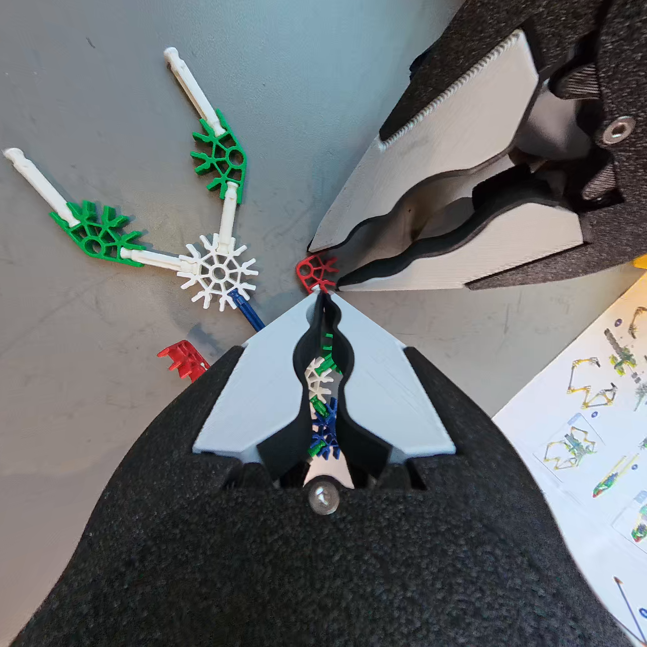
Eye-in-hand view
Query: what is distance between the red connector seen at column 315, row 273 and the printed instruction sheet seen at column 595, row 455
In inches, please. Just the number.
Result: 13.1
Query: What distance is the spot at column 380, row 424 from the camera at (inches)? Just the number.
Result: 2.8
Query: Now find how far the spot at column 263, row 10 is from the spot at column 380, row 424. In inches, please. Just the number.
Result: 6.7
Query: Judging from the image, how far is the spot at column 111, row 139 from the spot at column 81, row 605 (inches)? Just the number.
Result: 6.1
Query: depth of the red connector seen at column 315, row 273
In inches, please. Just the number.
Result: 6.1
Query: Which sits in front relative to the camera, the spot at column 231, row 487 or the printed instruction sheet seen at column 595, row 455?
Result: spot at column 231, row 487
